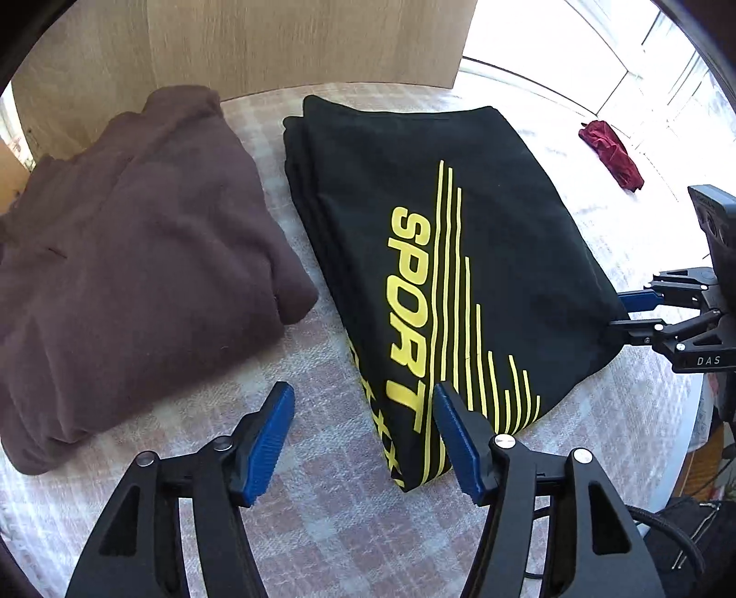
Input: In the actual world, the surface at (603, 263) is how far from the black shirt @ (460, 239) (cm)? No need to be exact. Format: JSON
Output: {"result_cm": 17}
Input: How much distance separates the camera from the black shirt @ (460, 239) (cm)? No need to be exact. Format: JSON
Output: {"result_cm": 15}
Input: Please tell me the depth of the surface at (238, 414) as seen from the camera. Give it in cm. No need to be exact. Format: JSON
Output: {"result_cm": 10}
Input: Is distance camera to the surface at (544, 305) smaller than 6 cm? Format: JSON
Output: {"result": false}
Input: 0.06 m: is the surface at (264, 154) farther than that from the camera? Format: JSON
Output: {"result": true}
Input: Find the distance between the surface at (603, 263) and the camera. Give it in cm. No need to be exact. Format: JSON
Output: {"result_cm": 19}
